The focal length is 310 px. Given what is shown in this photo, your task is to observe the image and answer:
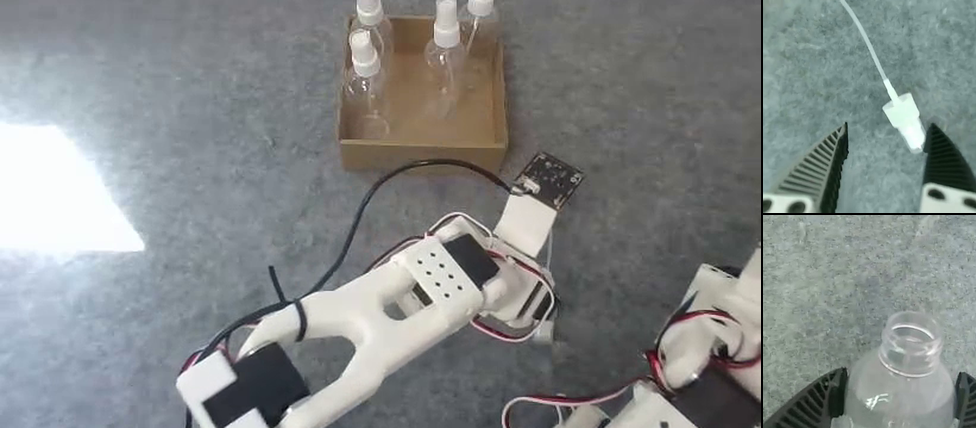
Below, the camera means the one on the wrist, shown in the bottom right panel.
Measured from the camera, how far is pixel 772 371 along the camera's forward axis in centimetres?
26.3

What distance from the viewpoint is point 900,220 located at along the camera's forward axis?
36.0 centimetres

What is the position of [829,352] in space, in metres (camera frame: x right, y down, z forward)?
(-0.036, 0.028, 0.278)

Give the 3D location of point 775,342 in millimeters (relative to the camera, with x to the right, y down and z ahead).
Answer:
(-82, 19, 273)

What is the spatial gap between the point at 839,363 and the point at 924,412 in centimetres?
16.3

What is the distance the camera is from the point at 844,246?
329 millimetres

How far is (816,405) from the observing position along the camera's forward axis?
108mm

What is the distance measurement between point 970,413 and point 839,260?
24.6 centimetres

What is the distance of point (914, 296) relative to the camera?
1.046 ft

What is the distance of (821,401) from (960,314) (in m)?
0.241

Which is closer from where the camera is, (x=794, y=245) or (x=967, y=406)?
(x=967, y=406)

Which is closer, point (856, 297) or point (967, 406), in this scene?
point (967, 406)

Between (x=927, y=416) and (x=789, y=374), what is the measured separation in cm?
17.1

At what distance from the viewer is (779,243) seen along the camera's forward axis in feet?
1.038

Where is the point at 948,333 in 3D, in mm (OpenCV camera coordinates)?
(81, 12, 308)

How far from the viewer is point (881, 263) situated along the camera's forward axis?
32.8 centimetres

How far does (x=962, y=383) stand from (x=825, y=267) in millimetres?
224

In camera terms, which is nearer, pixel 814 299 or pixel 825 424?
pixel 825 424

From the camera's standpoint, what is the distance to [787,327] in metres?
0.281

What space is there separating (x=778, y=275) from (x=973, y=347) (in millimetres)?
206

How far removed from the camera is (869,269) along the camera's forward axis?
0.322 m
